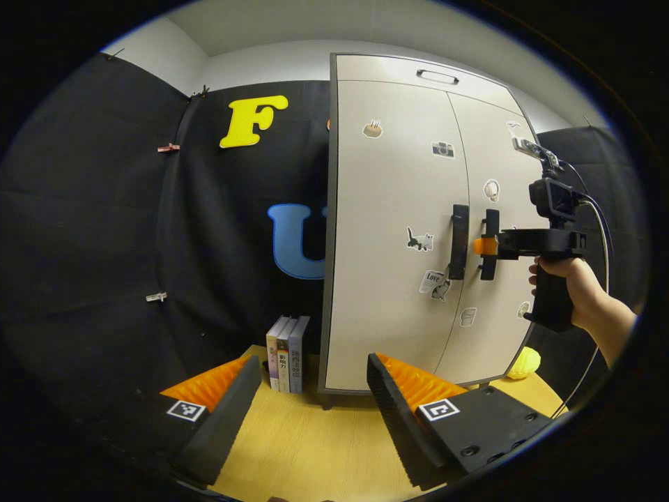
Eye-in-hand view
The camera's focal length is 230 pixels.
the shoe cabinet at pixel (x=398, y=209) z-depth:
38.8 cm
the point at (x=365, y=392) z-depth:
43.7 cm
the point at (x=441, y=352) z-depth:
41.0 cm
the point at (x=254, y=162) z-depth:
78.4 cm
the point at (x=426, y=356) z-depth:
41.4 cm
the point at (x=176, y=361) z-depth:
74.7 cm
